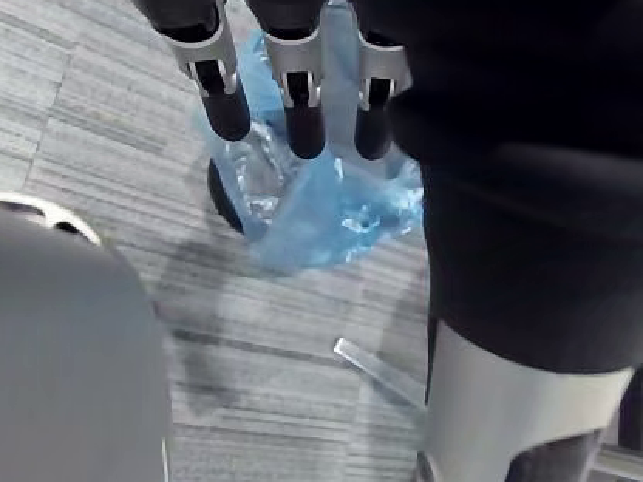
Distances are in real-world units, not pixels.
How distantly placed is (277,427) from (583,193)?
0.644 m

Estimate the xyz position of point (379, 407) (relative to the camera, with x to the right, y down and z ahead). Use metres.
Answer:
(0.086, 0.243, 0.699)

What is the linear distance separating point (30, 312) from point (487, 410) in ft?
0.517

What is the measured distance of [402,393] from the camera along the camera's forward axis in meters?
0.703

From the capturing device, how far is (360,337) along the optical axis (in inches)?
27.55

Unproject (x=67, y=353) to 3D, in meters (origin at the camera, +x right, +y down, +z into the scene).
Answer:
(-0.091, 0.040, 0.190)

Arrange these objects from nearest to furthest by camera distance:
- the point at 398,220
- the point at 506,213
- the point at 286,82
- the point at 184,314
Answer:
the point at 506,213
the point at 286,82
the point at 398,220
the point at 184,314

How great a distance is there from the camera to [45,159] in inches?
22.48

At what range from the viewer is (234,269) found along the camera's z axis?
25.22 inches

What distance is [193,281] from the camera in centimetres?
62.1

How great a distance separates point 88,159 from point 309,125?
19.88 inches

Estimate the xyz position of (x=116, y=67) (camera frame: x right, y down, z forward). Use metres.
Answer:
(-0.245, -0.212, 0.606)

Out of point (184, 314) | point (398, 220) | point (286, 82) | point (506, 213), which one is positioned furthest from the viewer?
point (184, 314)

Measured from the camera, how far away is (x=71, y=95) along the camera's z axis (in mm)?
586

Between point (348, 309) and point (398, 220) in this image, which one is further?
point (348, 309)

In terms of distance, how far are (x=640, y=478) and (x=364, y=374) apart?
0.362 metres

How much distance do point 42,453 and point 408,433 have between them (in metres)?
0.623

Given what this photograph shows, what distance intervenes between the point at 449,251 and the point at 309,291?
0.609 meters

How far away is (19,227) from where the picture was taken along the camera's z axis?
19.6 centimetres

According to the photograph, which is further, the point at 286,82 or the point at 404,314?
the point at 404,314

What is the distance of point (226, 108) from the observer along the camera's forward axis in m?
0.154

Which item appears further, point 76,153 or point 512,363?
point 76,153

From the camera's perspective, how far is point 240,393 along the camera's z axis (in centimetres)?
62.9
